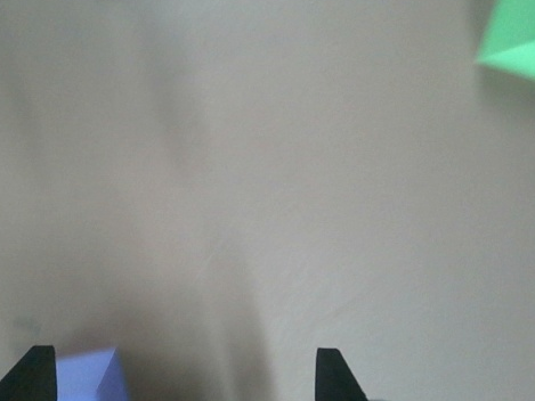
Q1. In which direction and by how much should the end effector translate sideways to align with the green block? Reply in plain English.
A1. Seen from the wrist camera, the green block is offset from the fingertips by 19.9 cm right.

Q2. If we only count the gripper's forward direction, how far is the green block from the fingertips? Reply in plain English.
A2. Projected onto the approach axis, the distance from the fingertips to the green block comes to 11.3 cm.

Q3. Up or down, in the image from the gripper's camera, to point the fingers at the green block? Reply in plain English.
A3. From the wrist cam's viewpoint, getting the tool on the green block means going up.

